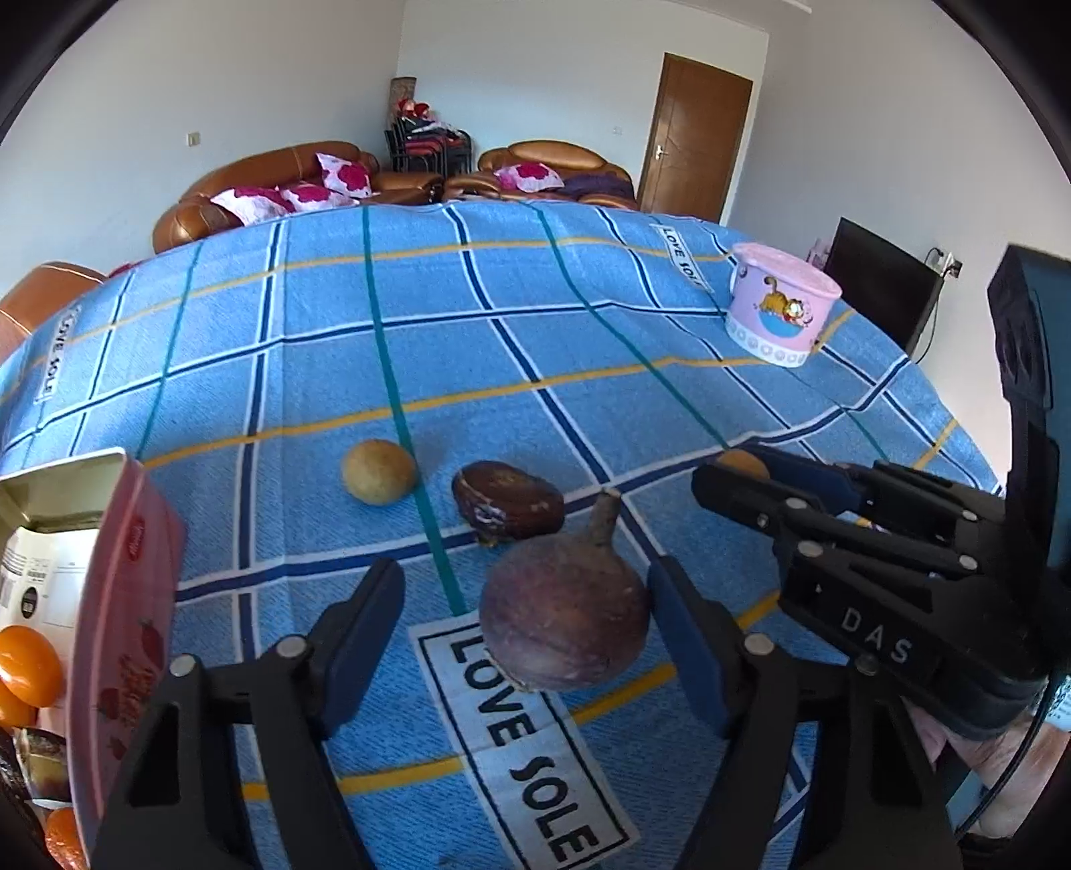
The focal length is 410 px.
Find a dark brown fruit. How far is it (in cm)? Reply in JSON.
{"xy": [509, 499], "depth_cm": 13.6}
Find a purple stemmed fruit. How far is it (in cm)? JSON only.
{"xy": [566, 620], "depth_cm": 9.1}
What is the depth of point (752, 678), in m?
0.062
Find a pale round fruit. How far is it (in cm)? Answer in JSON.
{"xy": [379, 472], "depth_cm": 14.7}
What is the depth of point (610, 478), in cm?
18.0
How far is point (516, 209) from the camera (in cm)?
32.3
